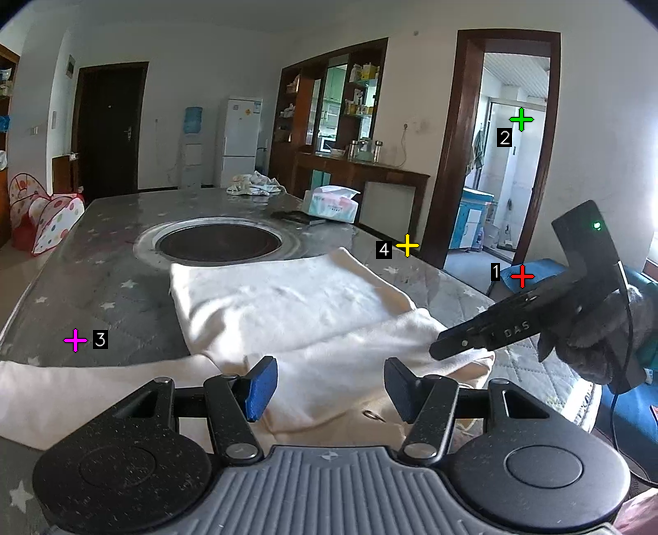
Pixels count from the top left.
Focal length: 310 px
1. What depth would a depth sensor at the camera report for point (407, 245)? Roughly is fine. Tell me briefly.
Close to 245 centimeters.
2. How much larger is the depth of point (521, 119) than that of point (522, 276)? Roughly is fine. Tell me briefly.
Just about 190 centimeters.
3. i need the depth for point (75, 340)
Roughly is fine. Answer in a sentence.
I'd estimate 23 centimeters.
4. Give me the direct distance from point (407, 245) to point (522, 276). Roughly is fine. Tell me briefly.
roughly 148 centimeters
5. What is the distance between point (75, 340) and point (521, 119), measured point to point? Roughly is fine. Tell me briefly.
approx 439 centimeters
